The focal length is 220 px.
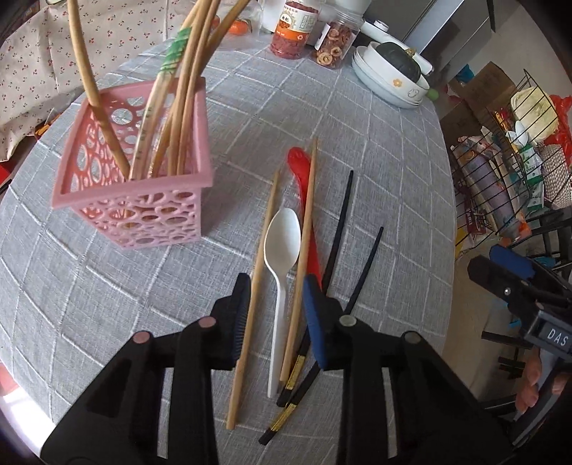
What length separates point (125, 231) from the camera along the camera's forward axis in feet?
0.370

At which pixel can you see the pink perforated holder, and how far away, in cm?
(143, 190), 7.3 cm

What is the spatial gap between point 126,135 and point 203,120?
0.235ft

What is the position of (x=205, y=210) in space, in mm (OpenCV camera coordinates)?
(-60, -12, 178)

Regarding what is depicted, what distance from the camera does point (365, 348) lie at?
62 millimetres

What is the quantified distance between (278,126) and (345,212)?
120 millimetres

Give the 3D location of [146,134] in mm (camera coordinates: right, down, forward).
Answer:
(-74, -51, 101)

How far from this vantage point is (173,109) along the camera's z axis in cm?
9.9

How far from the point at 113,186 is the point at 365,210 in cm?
22.6

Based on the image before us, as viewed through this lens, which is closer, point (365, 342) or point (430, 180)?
point (365, 342)

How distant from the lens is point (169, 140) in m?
0.108

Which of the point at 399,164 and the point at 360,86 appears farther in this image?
the point at 360,86

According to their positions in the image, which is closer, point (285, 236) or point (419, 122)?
point (285, 236)

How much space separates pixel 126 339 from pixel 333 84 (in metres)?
0.419

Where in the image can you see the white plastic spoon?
(282,258)

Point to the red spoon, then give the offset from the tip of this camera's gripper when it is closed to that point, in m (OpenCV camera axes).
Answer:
(304,179), offset (0.027, -0.079, 0.078)

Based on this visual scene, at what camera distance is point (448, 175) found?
32.2 cm

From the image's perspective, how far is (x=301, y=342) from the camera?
0.163 meters

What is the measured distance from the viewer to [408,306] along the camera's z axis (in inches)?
8.01

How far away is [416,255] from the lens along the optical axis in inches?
9.04
